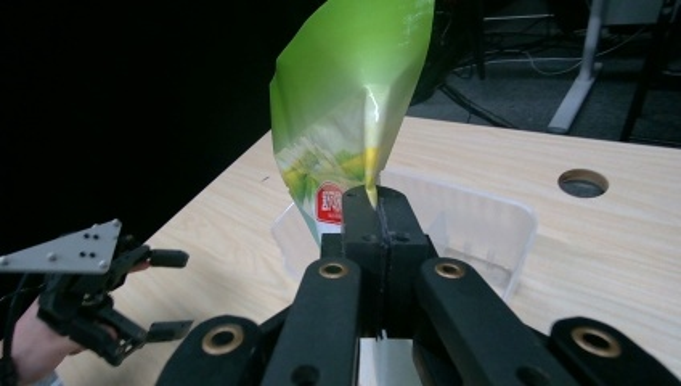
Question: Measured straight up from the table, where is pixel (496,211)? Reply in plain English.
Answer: Pixel (496,211) is 76 mm above the table.

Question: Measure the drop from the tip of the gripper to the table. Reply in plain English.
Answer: The tool tip's height over the table is 260 mm.

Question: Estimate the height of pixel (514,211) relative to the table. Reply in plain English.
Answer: Relative to the table, the height of pixel (514,211) is 83 mm.

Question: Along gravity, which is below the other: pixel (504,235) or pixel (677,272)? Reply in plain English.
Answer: The one that's lower is pixel (677,272).

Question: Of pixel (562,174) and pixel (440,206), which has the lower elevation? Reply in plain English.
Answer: Of pixel (562,174) and pixel (440,206), pixel (562,174) is lower.

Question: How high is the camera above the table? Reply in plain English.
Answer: The lens's height over the table is 340 mm.

